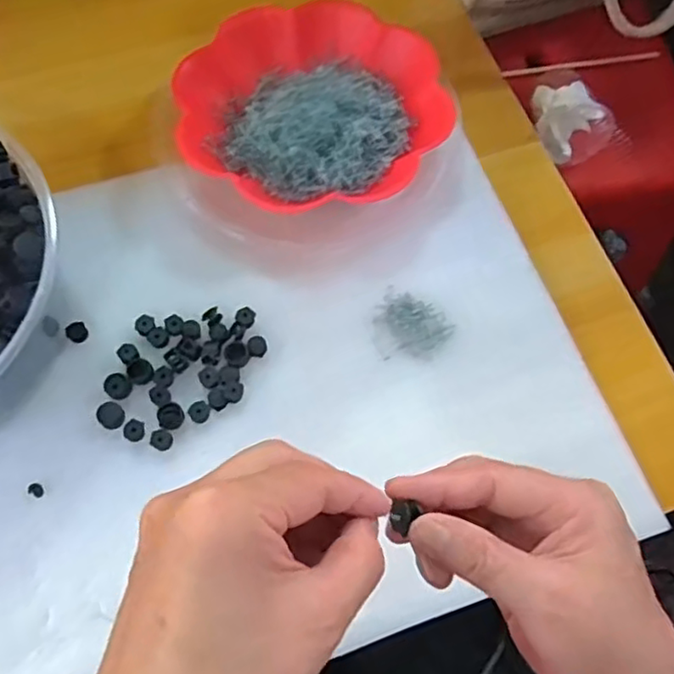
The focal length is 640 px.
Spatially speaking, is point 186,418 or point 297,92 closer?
point 186,418

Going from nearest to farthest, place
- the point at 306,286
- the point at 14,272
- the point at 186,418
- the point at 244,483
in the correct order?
1. the point at 244,483
2. the point at 14,272
3. the point at 186,418
4. the point at 306,286

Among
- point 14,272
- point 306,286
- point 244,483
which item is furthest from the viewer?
point 306,286

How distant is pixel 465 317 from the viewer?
1.567ft

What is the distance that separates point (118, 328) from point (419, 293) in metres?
0.23

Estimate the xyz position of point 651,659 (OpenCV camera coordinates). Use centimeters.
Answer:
(12.5, 12.8, 25.3)

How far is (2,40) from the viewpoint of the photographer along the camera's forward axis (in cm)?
65.5

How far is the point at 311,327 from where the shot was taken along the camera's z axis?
0.47 m

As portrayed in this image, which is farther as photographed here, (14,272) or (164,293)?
(164,293)

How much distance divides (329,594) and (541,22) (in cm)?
62.0

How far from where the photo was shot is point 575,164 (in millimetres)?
585

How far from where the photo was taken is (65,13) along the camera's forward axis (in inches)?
26.49

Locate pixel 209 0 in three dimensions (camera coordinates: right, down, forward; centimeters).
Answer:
(-14.7, -38.6, 73.7)

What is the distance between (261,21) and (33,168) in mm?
242

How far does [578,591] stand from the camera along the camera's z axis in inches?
9.91

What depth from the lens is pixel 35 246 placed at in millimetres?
390

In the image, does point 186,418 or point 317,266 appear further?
point 317,266

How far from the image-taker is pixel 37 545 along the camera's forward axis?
1.361 ft

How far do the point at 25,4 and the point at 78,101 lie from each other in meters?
0.11

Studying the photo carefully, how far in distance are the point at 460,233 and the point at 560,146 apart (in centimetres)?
16.0

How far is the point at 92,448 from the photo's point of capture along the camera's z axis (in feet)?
1.42

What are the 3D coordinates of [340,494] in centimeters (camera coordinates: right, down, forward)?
(0.1, 5.9, 23.6)

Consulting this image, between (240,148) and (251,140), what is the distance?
0.036 feet
